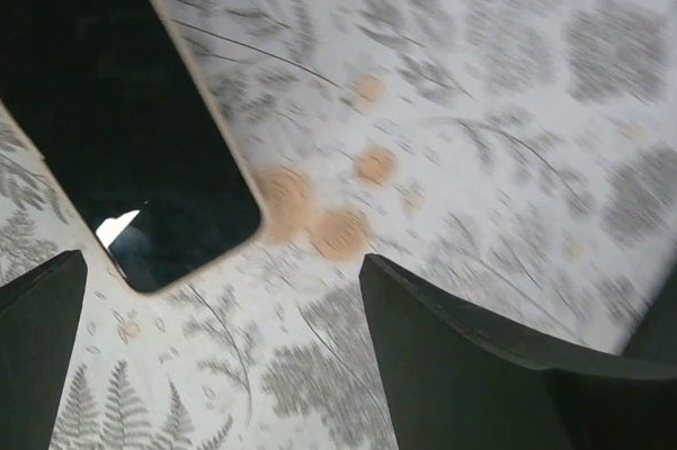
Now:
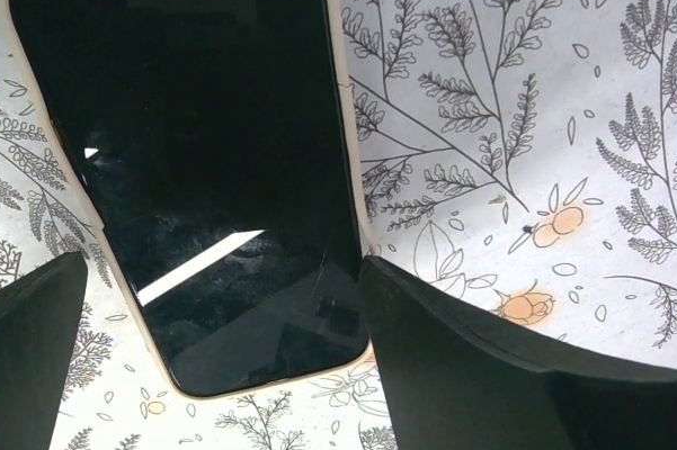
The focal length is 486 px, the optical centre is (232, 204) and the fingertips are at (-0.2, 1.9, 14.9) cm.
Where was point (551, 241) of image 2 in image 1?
[367, 107]
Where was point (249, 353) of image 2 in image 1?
[177, 246]
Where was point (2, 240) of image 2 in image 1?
out of view
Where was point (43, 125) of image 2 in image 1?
out of view
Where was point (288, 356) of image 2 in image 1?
[207, 241]
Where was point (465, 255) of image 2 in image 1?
[313, 133]
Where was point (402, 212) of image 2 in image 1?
[253, 109]
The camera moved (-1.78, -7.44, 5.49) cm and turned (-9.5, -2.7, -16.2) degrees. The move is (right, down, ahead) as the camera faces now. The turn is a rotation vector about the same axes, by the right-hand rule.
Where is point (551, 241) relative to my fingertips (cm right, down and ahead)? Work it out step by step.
Match in image 1: (367, 107)
Lens distortion: small
Without the rotation = (367, 107) rotated by (9.5, 2.7, 16.2) degrees = (433, 67)
Shift in y = 67 - 241 = -174 px
Pixels from centre = 67 - 204 = -137 px
Depth = (focal length × move down - pixels from centre × move ahead) / shift = (486 × (-7.44) - (-137) × 5.49) / (-174) = (-3615.84 - (-752.13)) / (-174) = -2863.71 / (-174) = 16.5 cm
Right of the camera ≈ 11.0 cm
Down from the camera ≈ 1.3 cm
Offset = (right, down, depth) - fingertips = (11.0, 1.3, 16.5) - (-0.2, 1.9, 14.9) = (11.2, -0.6, 1.6) cm
If I closed now, would that point be between the fingertips? no
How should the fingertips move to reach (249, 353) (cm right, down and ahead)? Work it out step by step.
Match in image 1: (177, 246)
Lens distortion: small
Without the rotation = (177, 246) rotated by (9.5, 2.7, 16.2) degrees = (202, 153)
Shift in y = 153 - 353 = -200 px
Pixels from centre = 153 - 204 = -51 px
Depth = (focal length × move down - pixels from centre × move ahead) / shift = (486 × (-7.44) - (-51) × 5.49) / (-200) = (-3615.84 - (-279.99)) / (-200) = -3335.85 / (-200) = 16.7 cm
Right of the camera = (x - centre x) × depth / focal length = (249 - 232) × 16.7 / 486 = 0.6 cm
Down from the camera = (y - centre y) × depth / focal length = (353 - 204) × 16.7 / 486 = 5.1 cm
Offset = (right, down, depth) - fingertips = (0.6, 5.1, 16.7) - (-0.2, 1.9, 14.9) = (0.8, 3.2, 1.8) cm
If I closed now, would that point be between the fingertips? no
